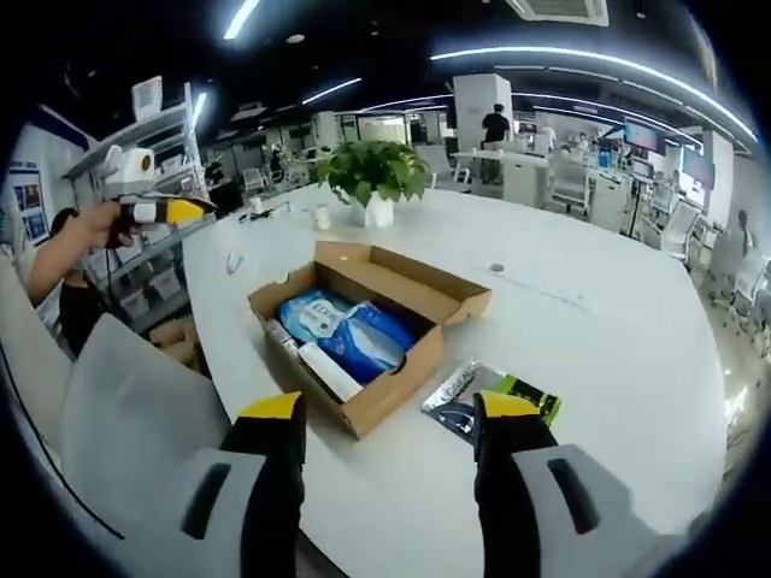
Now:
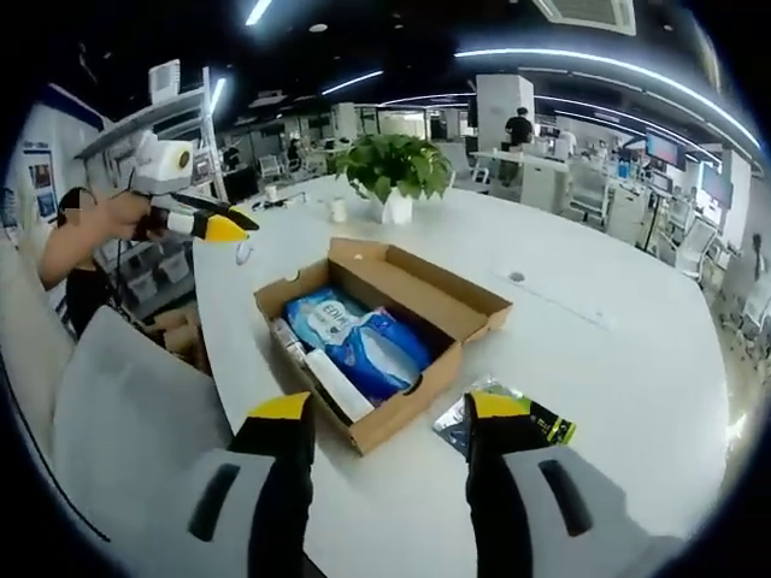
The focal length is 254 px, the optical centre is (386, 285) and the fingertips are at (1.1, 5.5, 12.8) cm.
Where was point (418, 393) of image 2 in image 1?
[404, 373]
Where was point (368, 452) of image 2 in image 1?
[363, 435]
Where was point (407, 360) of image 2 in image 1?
[393, 345]
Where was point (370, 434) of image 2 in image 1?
[363, 414]
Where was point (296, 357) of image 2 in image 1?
[291, 352]
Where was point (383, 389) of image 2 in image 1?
[372, 372]
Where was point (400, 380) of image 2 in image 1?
[387, 363]
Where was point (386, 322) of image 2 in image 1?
[371, 313]
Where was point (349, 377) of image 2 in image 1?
[340, 364]
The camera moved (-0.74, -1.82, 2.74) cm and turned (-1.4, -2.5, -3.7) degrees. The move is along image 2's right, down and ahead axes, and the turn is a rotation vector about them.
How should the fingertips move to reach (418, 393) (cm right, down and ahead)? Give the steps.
Match in image 1: (404, 373)
Lens distortion: too large to triangulate
Depth ≈ 24.8 cm
Right of the camera ≈ 3.4 cm
Down from the camera ≈ 11.3 cm
From the fingertips = (right, down, depth) − fingertips = (3.4, 11.3, 24.8) − (1.1, 5.5, 12.8) = (2.3, 5.8, 12.0) cm
Is that point where the fingertips would close? no
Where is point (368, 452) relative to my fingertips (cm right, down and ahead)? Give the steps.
Match in image 1: (363, 435)
Lens distortion: too large to triangulate
Depth ≈ 24.2 cm
Right of the camera ≈ -2.0 cm
Down from the camera ≈ 18.9 cm
From the fingertips = (right, down, depth) − fingertips = (-2.0, 18.9, 24.2) − (1.1, 5.5, 12.8) = (-3.1, 13.4, 11.4) cm
Is that point where the fingertips would close? no
